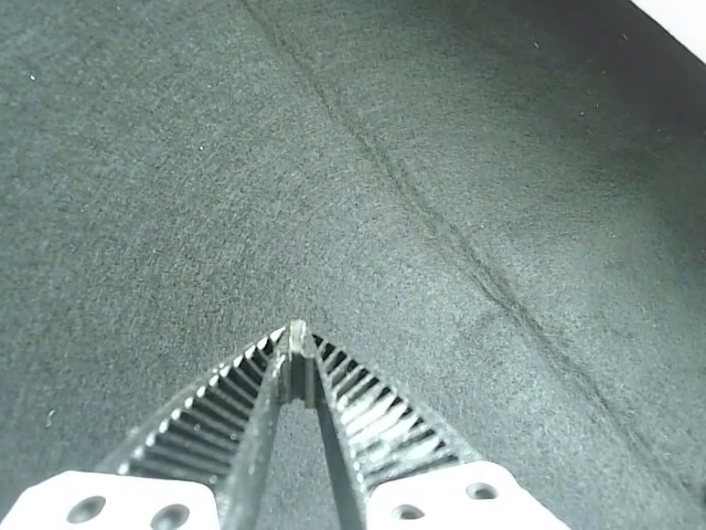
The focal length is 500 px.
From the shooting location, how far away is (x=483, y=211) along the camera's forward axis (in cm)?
23.5

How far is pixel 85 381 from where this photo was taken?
0.529 ft

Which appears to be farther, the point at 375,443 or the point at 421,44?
the point at 421,44

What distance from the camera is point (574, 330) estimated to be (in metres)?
0.213

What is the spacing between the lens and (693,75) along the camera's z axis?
0.306m

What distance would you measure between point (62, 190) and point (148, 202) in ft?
0.100

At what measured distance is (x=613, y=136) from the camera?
0.270 metres

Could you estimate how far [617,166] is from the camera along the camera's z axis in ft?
0.857

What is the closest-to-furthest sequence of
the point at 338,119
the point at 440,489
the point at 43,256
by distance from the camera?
the point at 440,489
the point at 43,256
the point at 338,119

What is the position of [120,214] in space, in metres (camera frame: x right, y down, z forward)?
(-0.085, -0.016, 0.191)

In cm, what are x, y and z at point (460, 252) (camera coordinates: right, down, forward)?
(5.2, -0.2, 22.3)

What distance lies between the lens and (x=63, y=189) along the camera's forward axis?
0.622 feet

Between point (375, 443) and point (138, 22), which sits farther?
point (138, 22)

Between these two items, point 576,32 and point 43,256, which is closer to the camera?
point 43,256

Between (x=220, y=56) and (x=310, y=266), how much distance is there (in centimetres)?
11.6

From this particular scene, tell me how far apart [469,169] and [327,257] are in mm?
90

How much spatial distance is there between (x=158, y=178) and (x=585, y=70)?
0.241m

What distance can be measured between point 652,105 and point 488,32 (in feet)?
0.334

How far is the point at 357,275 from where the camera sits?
0.674 ft

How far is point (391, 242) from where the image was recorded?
0.712ft

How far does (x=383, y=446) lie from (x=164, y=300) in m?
0.117

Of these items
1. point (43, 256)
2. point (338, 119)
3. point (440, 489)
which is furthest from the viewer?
point (338, 119)

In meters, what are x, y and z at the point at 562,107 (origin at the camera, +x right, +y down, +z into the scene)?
(0.118, -0.080, 0.273)
